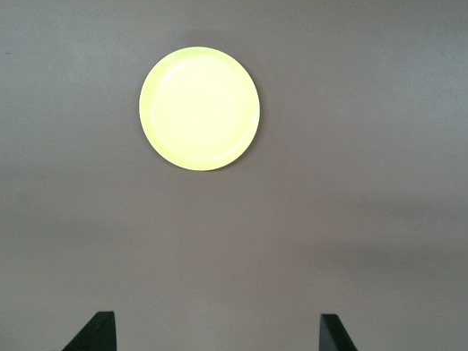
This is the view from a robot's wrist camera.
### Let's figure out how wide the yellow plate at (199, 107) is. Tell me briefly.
Approximately 188 mm.

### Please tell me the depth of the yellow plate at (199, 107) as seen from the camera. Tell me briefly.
Roughly 545 mm.

